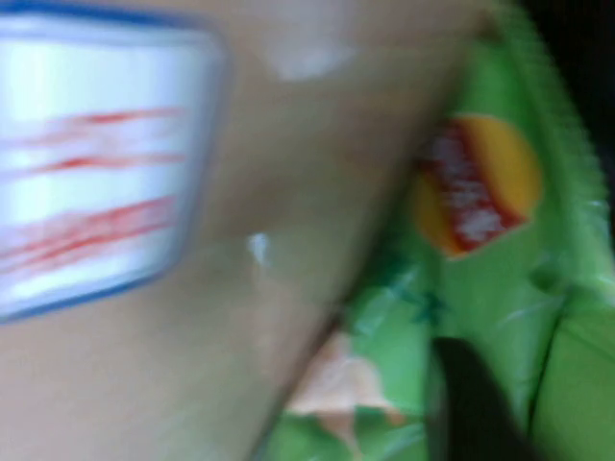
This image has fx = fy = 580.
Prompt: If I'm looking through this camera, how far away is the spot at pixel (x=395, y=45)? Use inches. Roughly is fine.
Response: 4

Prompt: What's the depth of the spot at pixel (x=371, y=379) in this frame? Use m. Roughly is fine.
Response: 0.17

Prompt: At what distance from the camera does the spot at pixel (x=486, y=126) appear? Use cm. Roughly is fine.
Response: 15

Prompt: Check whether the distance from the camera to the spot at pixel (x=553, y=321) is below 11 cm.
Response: No.

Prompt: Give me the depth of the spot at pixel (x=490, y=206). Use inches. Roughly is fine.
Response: 6

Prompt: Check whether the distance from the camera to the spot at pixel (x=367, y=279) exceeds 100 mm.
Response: Yes.

